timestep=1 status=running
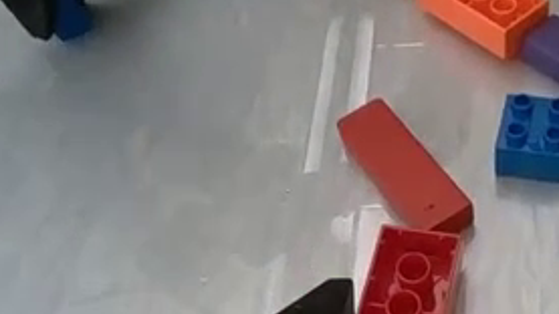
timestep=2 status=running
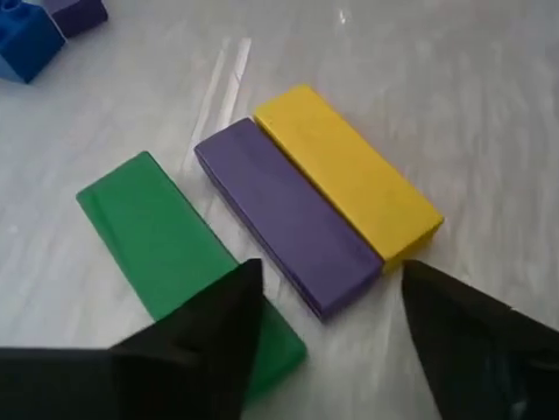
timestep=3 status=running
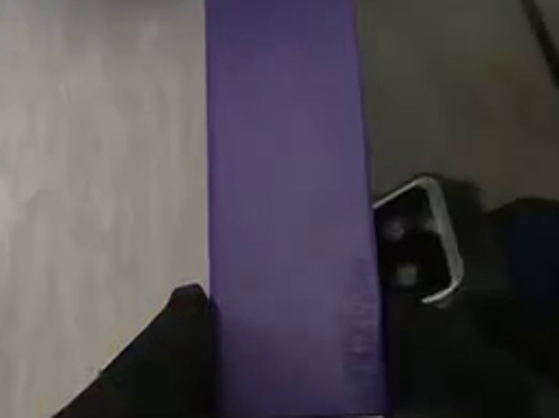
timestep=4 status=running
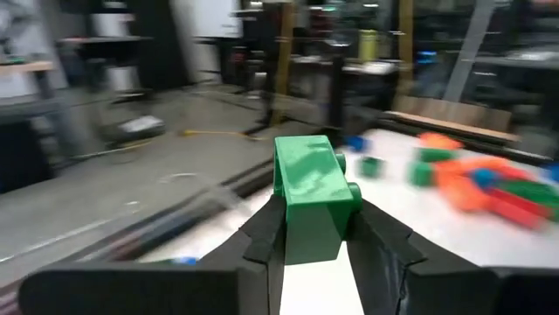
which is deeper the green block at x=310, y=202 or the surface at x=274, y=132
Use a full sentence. Between the surface at x=274, y=132 and the green block at x=310, y=202, the one that lies farther from the camera is the surface at x=274, y=132.
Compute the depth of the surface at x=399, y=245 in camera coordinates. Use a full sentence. Measured from the camera, the surface at x=399, y=245 is 6.6 cm away.
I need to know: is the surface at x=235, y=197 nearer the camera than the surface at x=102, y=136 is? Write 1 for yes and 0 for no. 1
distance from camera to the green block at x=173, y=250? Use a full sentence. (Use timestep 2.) The depth at the green block at x=173, y=250 is 12.1 cm.
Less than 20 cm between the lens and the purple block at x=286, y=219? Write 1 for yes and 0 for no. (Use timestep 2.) 1
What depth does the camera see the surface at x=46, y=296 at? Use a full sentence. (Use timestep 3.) Seen from the camera, the surface at x=46, y=296 lies at a depth of 21.3 cm.
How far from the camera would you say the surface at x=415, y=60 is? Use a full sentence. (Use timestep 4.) The estimated depth of the surface at x=415, y=60 from the camera is 229.0 cm.
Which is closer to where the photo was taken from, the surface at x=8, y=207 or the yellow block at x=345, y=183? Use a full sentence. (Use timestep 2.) Looking at the surface at x=8, y=207 and the yellow block at x=345, y=183, the camera sits closer to the yellow block at x=345, y=183.
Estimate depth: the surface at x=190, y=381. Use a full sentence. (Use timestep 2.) Relative to the camera, the surface at x=190, y=381 sits at a depth of 5.6 cm.
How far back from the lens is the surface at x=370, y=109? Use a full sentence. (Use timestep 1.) The distance from the camera to the surface at x=370, y=109 is 30.3 cm.
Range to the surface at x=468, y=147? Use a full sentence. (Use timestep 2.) The photo places the surface at x=468, y=147 at a depth of 15.5 cm.
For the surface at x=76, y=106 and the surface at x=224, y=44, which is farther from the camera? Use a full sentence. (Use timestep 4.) Of the surface at x=76, y=106 and the surface at x=224, y=44, the more remote from the camera is the surface at x=224, y=44.
